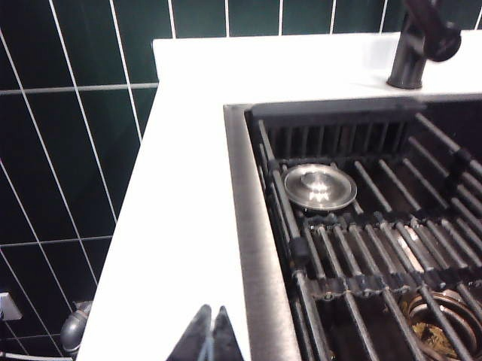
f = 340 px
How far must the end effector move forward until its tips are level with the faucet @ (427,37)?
35.6 cm

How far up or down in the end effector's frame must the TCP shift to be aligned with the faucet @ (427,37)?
up by 3.3 cm

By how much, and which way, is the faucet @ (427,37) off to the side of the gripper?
right by 20.9 cm

